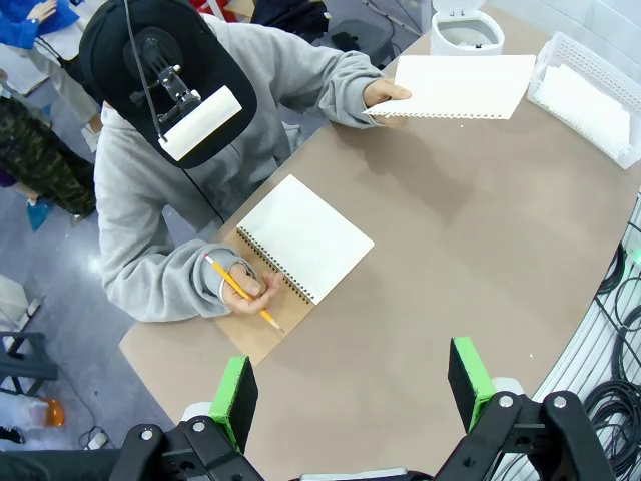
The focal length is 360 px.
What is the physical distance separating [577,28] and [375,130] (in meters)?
0.670

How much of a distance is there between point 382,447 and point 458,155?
512 mm

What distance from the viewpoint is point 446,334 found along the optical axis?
52.7cm

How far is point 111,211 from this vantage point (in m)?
0.554

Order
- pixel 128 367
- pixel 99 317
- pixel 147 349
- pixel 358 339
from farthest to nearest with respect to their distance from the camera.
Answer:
pixel 99 317 → pixel 128 367 → pixel 147 349 → pixel 358 339

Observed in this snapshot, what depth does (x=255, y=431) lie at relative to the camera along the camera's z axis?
52.7 cm

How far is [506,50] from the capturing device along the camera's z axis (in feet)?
2.226

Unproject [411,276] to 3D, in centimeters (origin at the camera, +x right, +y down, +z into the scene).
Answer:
(14.5, 4.8, 56.5)

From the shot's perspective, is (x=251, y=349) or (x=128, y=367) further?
(x=128, y=367)

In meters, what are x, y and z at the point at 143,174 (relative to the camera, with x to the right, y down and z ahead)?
(-0.299, -0.120, 0.558)

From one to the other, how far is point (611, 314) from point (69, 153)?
7.484ft

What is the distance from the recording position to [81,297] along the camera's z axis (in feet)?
5.564

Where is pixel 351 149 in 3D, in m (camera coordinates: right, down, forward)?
(0.058, -0.178, 0.656)

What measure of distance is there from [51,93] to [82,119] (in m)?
1.289

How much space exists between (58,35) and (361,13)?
1801 millimetres

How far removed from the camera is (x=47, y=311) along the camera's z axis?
1718 millimetres

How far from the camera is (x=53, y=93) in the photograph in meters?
2.395

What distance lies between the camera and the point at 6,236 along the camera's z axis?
199.0 centimetres

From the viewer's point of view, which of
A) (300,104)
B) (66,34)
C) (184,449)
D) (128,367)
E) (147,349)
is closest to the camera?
(184,449)

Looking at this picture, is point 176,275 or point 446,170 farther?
point 446,170

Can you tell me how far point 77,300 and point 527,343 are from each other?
207.0 centimetres

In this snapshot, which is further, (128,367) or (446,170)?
(128,367)

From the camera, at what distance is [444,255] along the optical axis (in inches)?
22.28
